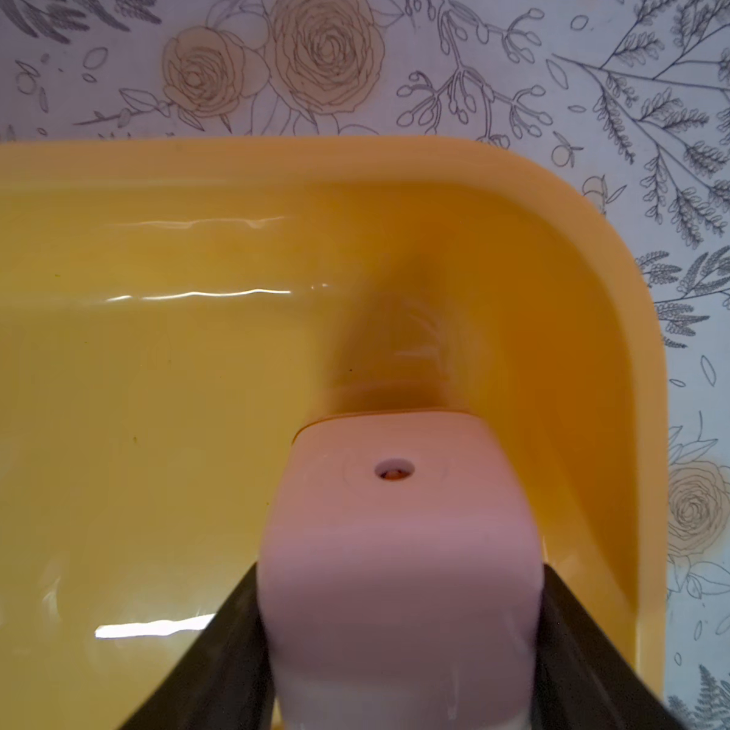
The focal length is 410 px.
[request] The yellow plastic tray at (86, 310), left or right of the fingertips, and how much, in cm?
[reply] left by 10.7 cm
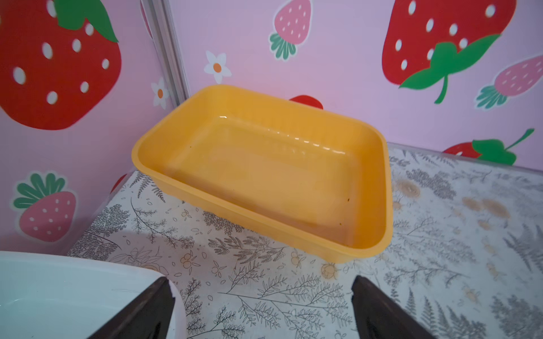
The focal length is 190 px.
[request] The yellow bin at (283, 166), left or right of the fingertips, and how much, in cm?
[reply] right by 3.3 cm
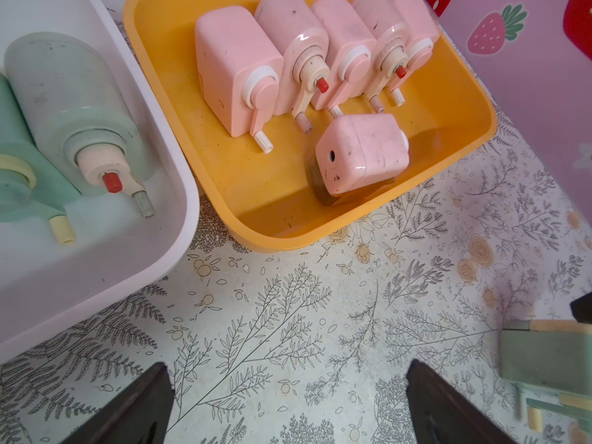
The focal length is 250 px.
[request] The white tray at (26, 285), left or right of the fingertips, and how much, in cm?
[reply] left by 19.5 cm
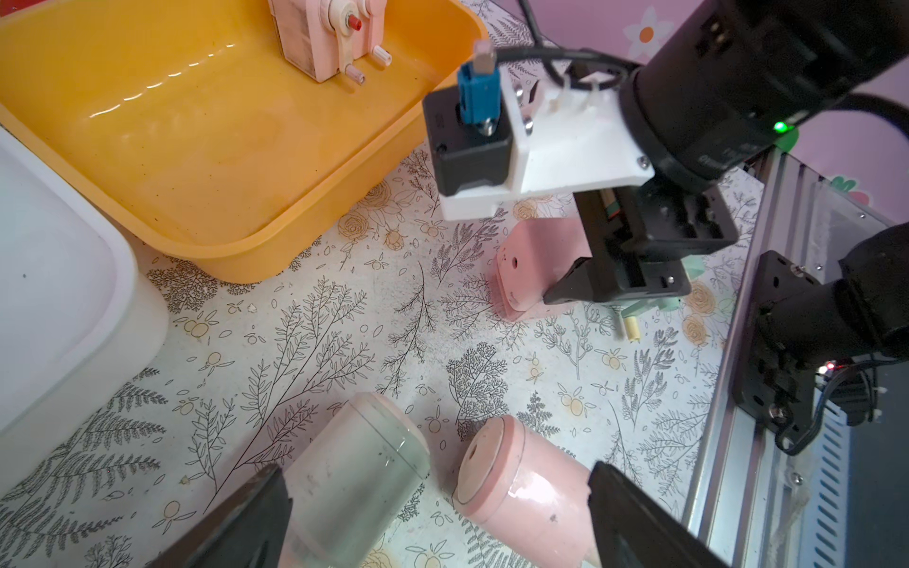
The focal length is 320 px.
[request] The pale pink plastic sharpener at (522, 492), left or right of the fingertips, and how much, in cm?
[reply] right by 3.6 cm
